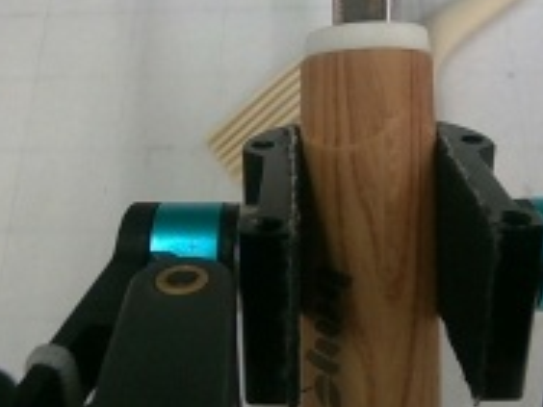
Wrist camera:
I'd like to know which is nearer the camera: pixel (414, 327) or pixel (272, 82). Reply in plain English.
Looking at pixel (414, 327) and pixel (272, 82), what sits nearer the lens is pixel (414, 327).

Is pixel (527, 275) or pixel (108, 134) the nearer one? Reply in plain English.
In the depth comparison of pixel (527, 275) and pixel (108, 134), the closer one is pixel (527, 275).

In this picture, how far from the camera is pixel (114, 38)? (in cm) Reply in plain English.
The depth of pixel (114, 38) is 16.0 centimetres.

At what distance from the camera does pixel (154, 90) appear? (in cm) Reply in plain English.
The estimated depth of pixel (154, 90) from the camera is 15.4 centimetres.

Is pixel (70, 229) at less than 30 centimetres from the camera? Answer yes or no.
Yes

